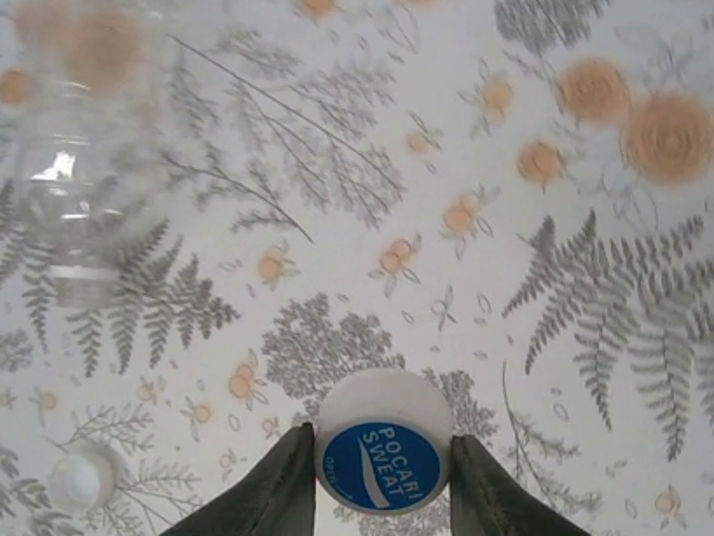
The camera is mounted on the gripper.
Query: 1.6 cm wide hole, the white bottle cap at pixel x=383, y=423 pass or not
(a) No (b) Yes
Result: a
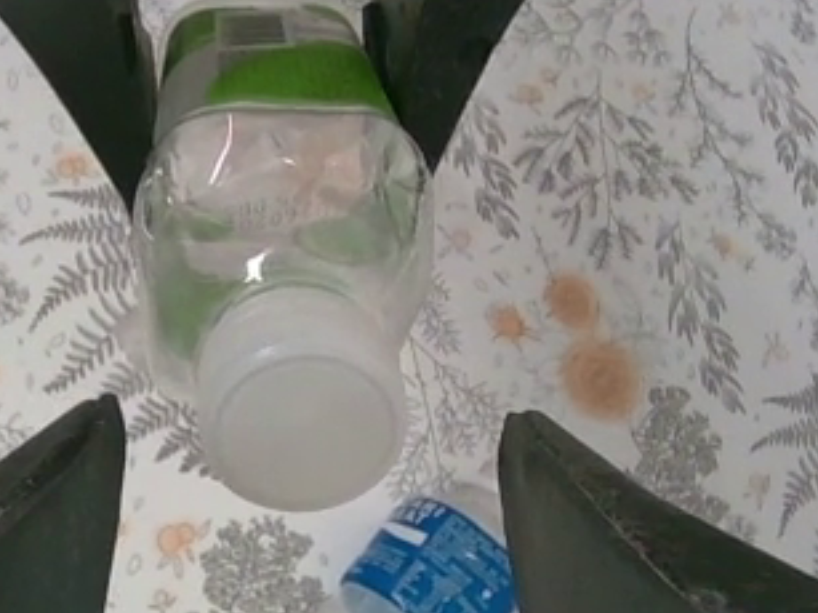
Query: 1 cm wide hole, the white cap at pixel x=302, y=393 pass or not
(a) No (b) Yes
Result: a
